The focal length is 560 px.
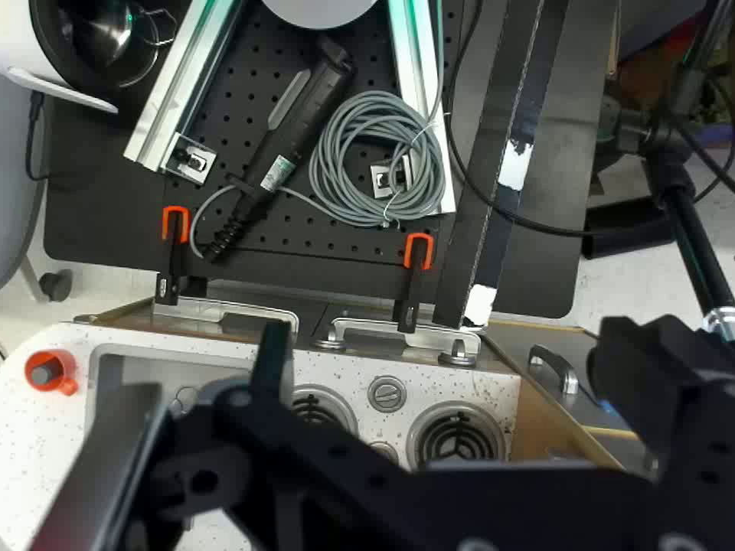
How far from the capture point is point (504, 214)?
23.81 inches

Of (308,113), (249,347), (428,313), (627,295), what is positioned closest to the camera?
(308,113)

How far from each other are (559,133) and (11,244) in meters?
0.82

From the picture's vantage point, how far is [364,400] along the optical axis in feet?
2.56

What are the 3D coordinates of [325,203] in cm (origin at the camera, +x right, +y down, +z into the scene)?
(-4.4, -7.5, 58.7)

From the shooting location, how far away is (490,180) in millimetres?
597

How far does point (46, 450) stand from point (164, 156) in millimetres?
501

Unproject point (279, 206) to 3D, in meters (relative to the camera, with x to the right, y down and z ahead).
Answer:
(-0.095, -0.075, 0.602)

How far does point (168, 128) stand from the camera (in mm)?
570

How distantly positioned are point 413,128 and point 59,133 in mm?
386

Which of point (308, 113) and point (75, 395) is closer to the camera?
point (308, 113)

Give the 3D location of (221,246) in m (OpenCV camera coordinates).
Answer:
(-0.153, -0.031, 0.584)

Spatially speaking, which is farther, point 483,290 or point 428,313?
point 428,313

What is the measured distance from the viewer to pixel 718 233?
4.378 feet

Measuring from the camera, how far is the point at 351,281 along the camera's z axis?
61.5cm

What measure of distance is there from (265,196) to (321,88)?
0.400 ft

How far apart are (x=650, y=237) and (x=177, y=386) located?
1004mm

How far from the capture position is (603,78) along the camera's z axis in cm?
59.7

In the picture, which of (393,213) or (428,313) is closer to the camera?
(393,213)

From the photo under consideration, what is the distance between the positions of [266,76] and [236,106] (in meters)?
0.04

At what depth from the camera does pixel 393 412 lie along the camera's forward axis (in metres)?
0.78

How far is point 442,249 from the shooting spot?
2.017ft

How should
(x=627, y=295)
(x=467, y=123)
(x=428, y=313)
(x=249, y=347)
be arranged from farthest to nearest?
(x=627, y=295)
(x=249, y=347)
(x=428, y=313)
(x=467, y=123)
